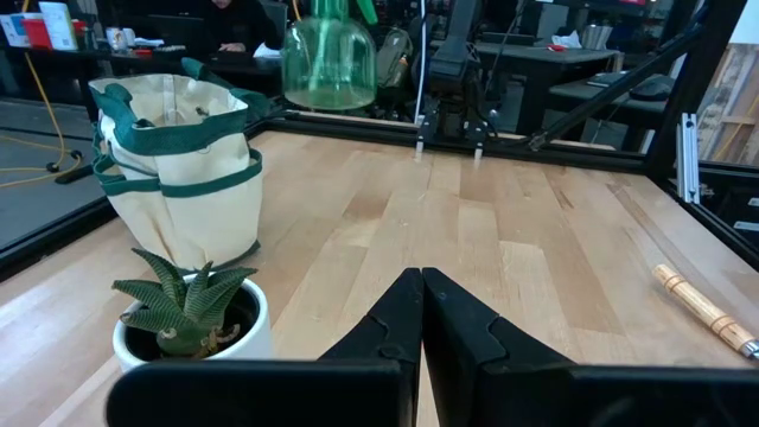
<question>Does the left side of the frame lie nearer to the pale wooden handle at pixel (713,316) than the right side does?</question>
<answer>no</answer>
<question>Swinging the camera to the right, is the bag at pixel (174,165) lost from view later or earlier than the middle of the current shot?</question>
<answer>earlier</answer>
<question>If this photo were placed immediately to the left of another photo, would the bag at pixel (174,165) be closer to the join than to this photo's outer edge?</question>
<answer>no</answer>
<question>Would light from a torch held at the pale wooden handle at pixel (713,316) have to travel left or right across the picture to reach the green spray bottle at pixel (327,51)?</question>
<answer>left</answer>
